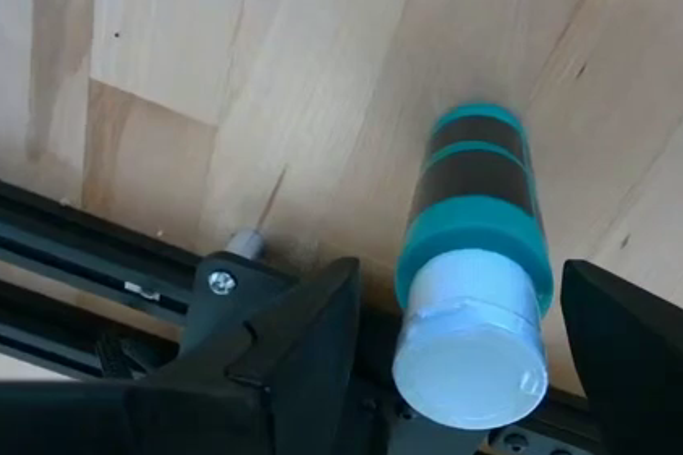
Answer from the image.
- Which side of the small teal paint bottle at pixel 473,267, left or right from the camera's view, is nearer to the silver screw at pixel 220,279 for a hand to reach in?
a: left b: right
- a
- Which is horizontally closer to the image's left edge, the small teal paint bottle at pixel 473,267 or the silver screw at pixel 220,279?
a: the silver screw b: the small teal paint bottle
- a
